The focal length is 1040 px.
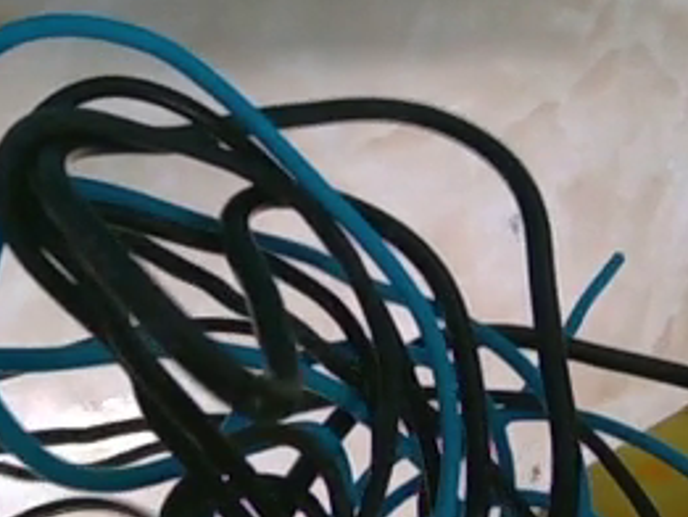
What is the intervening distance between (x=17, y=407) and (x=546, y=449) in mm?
149

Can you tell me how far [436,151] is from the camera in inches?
9.06

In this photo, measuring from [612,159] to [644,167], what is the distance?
0.014m

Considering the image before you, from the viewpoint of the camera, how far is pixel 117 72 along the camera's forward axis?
0.582 ft

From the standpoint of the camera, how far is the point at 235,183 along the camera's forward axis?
19.8 centimetres

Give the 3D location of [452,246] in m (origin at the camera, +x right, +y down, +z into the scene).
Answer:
(0.024, -0.003, 0.241)

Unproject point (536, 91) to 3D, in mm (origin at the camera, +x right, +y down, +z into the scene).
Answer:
(44, -39, 246)

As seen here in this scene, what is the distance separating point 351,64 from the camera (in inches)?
8.26

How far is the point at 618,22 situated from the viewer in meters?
0.258

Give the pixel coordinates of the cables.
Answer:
(251,375)

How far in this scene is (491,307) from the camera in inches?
10.05

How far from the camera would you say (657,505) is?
13.2 cm

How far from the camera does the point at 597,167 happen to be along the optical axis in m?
0.266
